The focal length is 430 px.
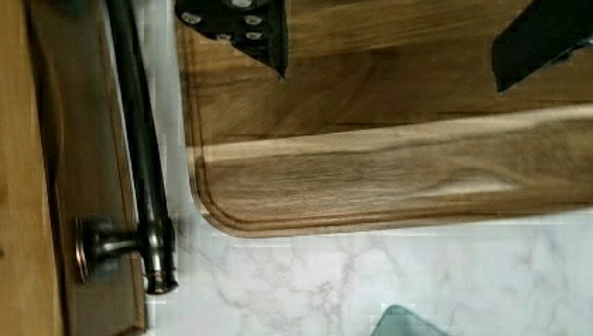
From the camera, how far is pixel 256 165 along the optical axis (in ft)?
1.297

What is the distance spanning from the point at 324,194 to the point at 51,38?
0.817 feet

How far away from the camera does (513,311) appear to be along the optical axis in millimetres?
382

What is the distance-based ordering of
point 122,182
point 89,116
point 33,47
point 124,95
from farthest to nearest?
point 122,182
point 89,116
point 124,95
point 33,47

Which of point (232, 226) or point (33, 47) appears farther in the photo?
point (232, 226)

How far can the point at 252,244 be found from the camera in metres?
0.405

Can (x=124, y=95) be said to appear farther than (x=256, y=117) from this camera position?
No

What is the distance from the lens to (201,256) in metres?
0.408

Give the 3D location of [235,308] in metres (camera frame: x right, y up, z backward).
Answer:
(-0.056, -0.129, -0.403)

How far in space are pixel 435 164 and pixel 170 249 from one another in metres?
0.234

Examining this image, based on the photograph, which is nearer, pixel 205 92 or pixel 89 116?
pixel 89 116

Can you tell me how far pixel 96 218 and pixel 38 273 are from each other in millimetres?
67

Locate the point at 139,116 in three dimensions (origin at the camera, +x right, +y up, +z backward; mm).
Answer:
(-122, 40, -340)

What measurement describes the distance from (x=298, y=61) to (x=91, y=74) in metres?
0.185

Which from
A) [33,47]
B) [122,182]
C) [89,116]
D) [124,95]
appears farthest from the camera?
[122,182]

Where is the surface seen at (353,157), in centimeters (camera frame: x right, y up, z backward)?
(5.1, 1.0, -39.0)

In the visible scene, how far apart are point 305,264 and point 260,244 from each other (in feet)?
0.149

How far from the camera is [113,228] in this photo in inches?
14.64

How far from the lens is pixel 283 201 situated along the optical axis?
391 mm

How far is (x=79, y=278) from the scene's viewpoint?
12.19 inches

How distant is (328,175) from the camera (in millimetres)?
390

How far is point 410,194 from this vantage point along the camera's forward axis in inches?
15.14

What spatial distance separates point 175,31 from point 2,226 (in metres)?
0.223
